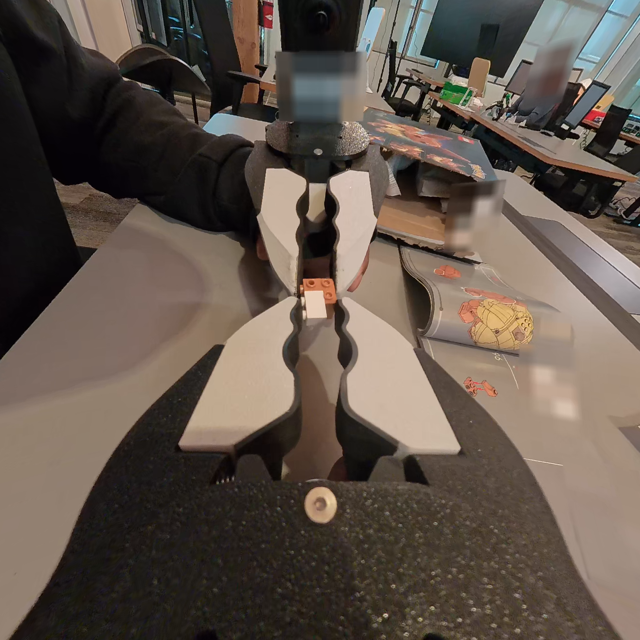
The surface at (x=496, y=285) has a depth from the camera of 0.311 metres.
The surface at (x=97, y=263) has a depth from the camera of 0.236 metres.
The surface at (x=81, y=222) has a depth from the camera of 1.482 metres.
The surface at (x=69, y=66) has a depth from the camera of 0.236 metres.
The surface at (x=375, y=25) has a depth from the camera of 1.628 metres.
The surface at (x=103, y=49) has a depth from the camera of 2.424 metres.
